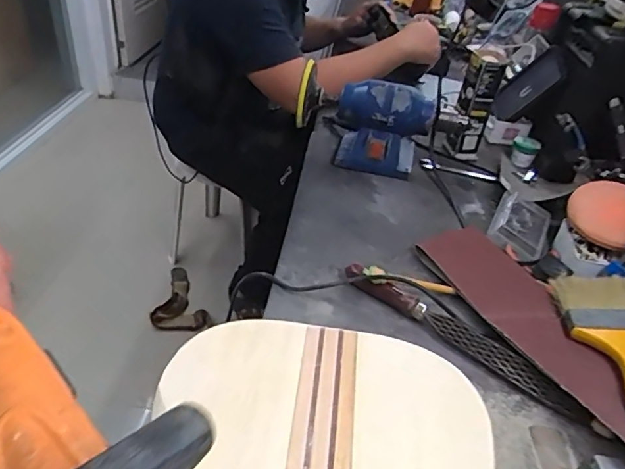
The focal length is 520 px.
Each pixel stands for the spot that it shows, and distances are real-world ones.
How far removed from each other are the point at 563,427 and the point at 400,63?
3.378 ft

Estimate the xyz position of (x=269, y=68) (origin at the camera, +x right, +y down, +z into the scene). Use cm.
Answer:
(-9.6, -36.6, 114.4)

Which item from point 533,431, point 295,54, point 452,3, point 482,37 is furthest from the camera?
point 452,3

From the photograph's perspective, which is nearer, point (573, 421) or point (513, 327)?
point (573, 421)

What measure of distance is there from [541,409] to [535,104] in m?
0.765

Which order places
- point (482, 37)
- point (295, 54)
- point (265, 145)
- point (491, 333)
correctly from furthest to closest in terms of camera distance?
point (482, 37), point (265, 145), point (295, 54), point (491, 333)

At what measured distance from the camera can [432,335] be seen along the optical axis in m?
0.645

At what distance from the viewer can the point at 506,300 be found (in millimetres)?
693

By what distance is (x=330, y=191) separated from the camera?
2.955 feet

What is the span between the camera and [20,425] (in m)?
0.310

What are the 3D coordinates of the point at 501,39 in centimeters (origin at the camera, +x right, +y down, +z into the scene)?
(60.0, -62.0, 168.3)

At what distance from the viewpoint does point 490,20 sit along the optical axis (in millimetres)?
1757

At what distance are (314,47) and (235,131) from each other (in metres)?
0.513

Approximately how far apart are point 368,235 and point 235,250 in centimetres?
118.1

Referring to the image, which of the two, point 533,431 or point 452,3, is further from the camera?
point 452,3

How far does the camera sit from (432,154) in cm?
107.2

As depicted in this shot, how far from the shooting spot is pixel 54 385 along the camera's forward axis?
0.354m

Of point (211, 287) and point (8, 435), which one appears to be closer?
point (8, 435)

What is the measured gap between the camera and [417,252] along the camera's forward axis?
0.769 metres

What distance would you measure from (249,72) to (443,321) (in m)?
0.769

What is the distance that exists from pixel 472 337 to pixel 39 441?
19.07 inches

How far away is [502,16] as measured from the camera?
1693 mm

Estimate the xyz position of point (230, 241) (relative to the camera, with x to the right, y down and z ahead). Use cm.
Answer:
(-31.0, 2.5, 194.6)
